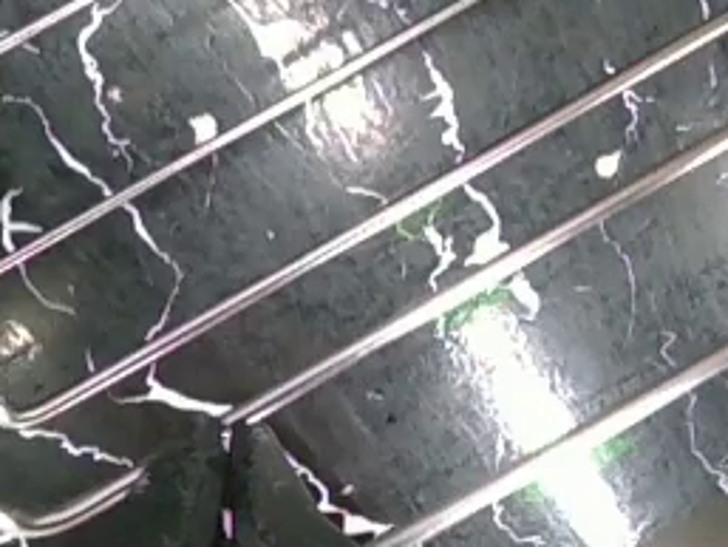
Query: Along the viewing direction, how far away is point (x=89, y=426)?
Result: 0.219 metres
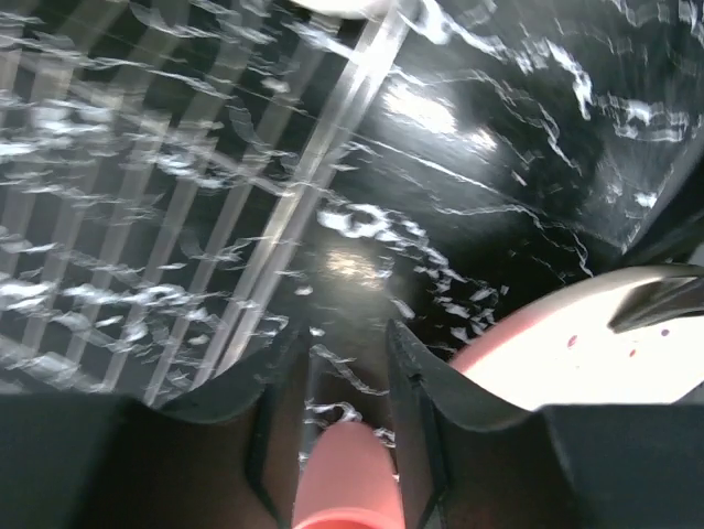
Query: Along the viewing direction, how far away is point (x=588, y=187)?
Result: 0.282 metres
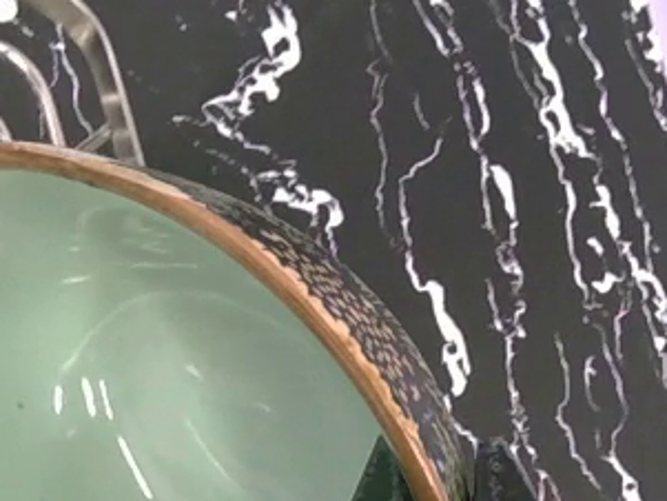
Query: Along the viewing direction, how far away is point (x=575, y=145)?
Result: 0.454 metres
